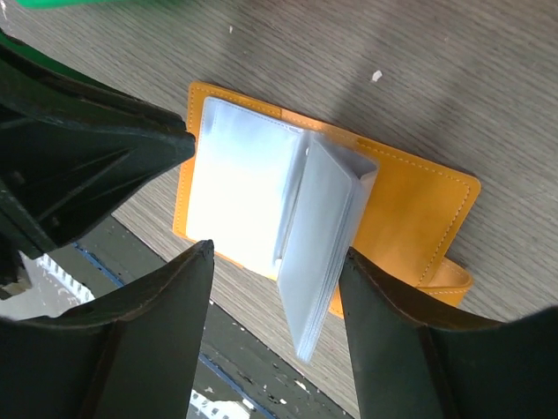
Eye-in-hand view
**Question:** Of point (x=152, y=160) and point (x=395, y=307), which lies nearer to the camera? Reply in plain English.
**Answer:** Of point (x=152, y=160) and point (x=395, y=307), the camera is closer to point (x=395, y=307).

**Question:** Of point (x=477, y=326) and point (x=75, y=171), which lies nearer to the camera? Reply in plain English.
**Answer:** Of point (x=477, y=326) and point (x=75, y=171), the camera is closer to point (x=477, y=326).

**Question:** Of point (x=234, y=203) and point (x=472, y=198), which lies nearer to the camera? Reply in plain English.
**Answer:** Of point (x=234, y=203) and point (x=472, y=198), the camera is closer to point (x=472, y=198).

